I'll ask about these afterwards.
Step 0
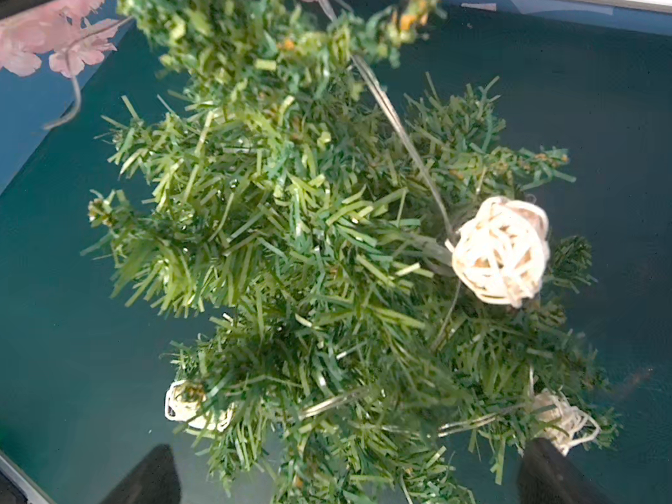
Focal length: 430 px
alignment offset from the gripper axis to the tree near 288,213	left: 1.8 centimeters and up: 2.5 centimeters
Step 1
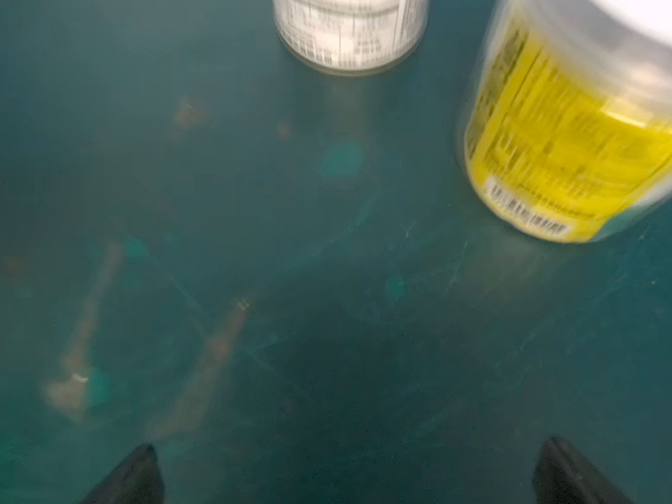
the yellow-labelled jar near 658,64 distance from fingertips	11.4 centimeters
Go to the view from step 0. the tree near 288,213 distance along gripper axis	7.4 centimeters
